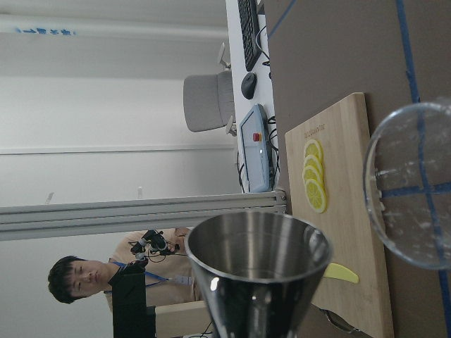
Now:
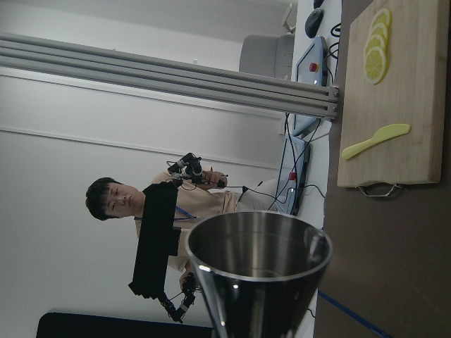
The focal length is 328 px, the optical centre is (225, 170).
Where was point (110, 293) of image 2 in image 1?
out of view
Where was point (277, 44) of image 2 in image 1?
[217, 81]
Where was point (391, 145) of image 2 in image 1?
[344, 286]
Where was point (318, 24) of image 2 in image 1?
[254, 88]
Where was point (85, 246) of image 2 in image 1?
[56, 320]
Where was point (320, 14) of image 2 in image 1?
[253, 78]
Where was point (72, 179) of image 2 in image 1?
[29, 252]
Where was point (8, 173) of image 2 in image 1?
out of view
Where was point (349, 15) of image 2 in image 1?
[282, 117]
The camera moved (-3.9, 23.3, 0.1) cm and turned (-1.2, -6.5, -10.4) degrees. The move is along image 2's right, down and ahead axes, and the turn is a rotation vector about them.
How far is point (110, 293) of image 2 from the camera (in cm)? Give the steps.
In image 1: out of view, so can't triangulate
Depth by eye ≈ 239.3 cm
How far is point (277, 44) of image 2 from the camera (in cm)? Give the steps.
In image 1: (217, 81)
Lens distortion: small
With the camera's turn undone = (217, 81) rotated by (1.2, 6.5, 10.4) degrees = (271, 76)
Shift in y = 76 - 44 = 32 px
Pixels from centre = 76 - 170 = -94 px
Depth = (focal length * move down - pixels from centre * move ahead) / shift = (328 * 23.3 - (-94) * 0.1) / 32 = (7642.4 - (-9.4)) / 32 = 7651.8 / 32 = 239.1 cm
